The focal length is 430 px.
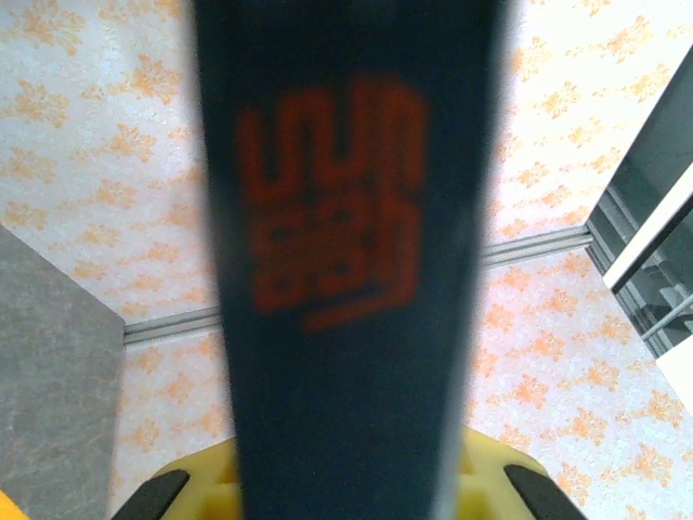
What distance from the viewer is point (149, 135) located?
50.9cm

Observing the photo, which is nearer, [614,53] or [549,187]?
[614,53]

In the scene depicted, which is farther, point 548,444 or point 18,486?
point 548,444

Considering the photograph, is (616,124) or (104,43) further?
(616,124)

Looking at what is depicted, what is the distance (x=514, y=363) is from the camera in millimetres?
749

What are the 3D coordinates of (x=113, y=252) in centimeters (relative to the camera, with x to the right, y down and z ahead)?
(-35.9, -1.3, 66.6)

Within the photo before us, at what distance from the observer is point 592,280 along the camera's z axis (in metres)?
0.81

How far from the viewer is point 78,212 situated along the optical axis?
1.915ft

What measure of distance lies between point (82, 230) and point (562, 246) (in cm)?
84.3

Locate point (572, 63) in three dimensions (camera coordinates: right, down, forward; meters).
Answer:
(0.294, -0.251, 0.536)

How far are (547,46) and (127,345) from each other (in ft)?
2.84

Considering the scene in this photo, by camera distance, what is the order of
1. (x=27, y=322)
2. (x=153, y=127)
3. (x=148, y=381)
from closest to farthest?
(x=153, y=127)
(x=27, y=322)
(x=148, y=381)

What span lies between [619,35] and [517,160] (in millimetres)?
202

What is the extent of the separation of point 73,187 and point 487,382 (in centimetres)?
70.2

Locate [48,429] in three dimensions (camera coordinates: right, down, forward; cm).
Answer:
(-39.8, 22.9, 57.3)

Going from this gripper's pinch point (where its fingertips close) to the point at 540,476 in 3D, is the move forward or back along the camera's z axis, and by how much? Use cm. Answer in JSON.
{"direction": "back", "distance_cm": 3.2}

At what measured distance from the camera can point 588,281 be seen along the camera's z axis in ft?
2.67

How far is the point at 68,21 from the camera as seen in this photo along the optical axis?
392mm

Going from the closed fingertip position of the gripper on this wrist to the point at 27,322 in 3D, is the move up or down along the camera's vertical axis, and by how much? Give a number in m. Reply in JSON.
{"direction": "down", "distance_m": 0.049}

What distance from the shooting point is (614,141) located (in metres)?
0.67

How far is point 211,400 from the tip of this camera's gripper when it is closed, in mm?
758

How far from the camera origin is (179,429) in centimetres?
75.7

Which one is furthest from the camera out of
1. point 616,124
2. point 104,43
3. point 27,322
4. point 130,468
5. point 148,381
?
point 148,381

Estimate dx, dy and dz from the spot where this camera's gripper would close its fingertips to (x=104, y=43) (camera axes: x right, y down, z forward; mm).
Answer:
(-234, -248, 321)

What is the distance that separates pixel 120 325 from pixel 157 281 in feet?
0.47

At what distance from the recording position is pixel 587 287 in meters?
0.81

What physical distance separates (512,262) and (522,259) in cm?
2.0
